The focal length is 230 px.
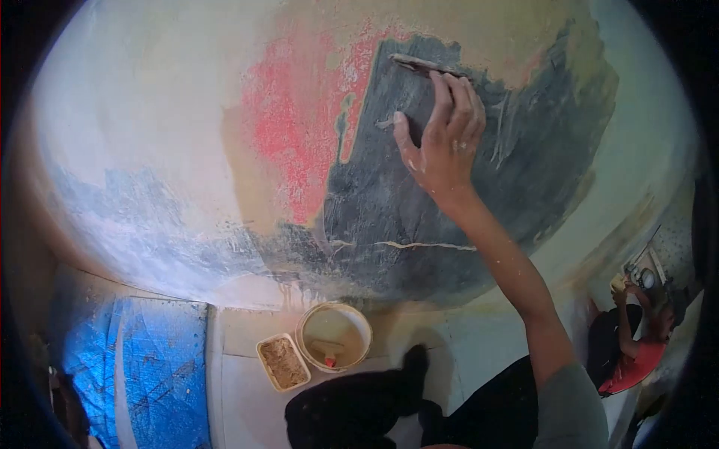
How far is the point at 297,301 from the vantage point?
63.5 cm

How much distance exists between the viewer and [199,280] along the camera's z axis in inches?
21.03

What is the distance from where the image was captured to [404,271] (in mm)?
539

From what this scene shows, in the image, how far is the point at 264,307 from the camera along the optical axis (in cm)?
66.5

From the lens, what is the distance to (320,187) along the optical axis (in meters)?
0.329

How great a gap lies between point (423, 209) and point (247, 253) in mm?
356

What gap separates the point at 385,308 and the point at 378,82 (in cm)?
67.5

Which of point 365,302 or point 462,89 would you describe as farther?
point 365,302

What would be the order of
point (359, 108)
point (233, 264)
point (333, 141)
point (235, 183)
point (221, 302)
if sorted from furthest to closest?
point (221, 302) → point (233, 264) → point (235, 183) → point (333, 141) → point (359, 108)

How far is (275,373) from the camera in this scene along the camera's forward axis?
0.555 meters

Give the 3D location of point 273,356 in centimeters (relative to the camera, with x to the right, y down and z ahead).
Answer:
(-25.2, 38.7, 59.2)

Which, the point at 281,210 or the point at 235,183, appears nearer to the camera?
the point at 235,183

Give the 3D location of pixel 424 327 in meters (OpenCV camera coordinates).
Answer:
(0.244, 0.350, 0.748)

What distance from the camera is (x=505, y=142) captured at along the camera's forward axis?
27.4 cm

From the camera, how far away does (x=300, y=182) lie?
0.320m

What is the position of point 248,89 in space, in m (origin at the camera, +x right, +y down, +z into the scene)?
(-0.122, -0.159, 0.205)

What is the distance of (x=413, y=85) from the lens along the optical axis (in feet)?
0.724

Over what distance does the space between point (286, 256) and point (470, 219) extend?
35.3 centimetres

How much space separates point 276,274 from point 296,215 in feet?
0.686

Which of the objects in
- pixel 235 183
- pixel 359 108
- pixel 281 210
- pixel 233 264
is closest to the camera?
pixel 359 108

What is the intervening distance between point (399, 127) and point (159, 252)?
0.594 m

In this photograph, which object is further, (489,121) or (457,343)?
(457,343)

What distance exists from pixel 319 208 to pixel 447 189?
0.648 ft
